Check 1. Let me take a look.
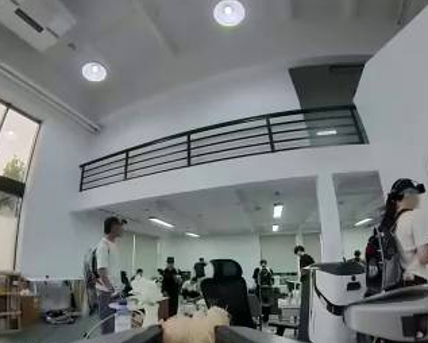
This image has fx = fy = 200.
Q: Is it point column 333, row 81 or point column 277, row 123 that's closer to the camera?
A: point column 277, row 123
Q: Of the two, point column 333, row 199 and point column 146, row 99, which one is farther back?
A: point column 146, row 99
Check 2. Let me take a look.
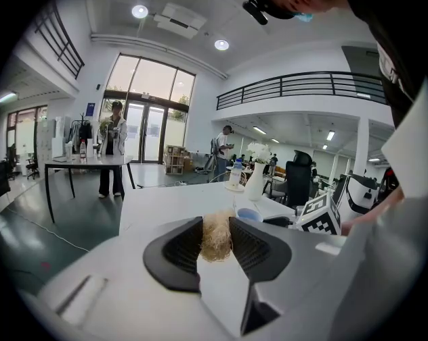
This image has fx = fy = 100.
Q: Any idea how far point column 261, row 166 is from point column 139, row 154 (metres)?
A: 4.33
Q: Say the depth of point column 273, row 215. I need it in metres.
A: 0.41
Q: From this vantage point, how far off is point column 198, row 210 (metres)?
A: 0.38
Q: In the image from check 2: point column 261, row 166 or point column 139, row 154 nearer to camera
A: point column 261, row 166
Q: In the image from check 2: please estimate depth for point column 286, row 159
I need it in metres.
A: 5.40
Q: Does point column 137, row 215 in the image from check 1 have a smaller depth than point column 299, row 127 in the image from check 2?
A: no
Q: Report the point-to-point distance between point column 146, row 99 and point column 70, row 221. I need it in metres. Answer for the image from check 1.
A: 3.48
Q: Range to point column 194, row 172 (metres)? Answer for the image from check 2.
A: 3.67
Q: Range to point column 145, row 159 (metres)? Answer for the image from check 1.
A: 4.21
